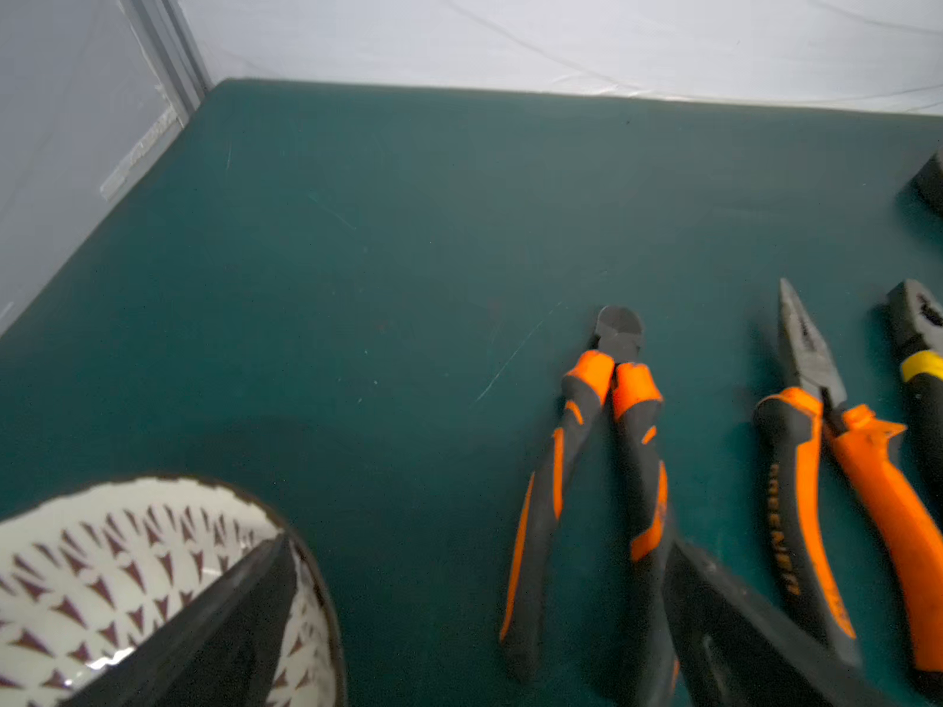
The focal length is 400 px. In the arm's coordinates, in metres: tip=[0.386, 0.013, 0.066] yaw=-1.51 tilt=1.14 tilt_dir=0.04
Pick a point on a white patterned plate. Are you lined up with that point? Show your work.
White patterned plate: at (45, 600)
Where the gripper would land if lowered vertically: (474, 602)
Error right in the picture ≈ -0.119 m
Error up in the picture ≈ -0.003 m
Picture right, in the arm's axes = (cos(yaw), sin(yaw)) = (cos(-1.51), sin(-1.51)) = (0.061, -0.998)
Picture up, in the arm's axes = (-sin(yaw), cos(yaw)) = (0.998, 0.061)
Move = error right × picture right + error up × picture up = -0.119 × (0.061, -0.998) + (-0.003) × (0.998, 0.061) = (-0.010, 0.119) m
New position = tip + move = (0.386, 0.013) + (-0.010, 0.119) = (0.376, 0.132) m
Length of the move = √((-0.010)² + 0.119²) = 0.119 m
Lined up (within 0.02 m)? 0.119 ≥ 0.02, so no
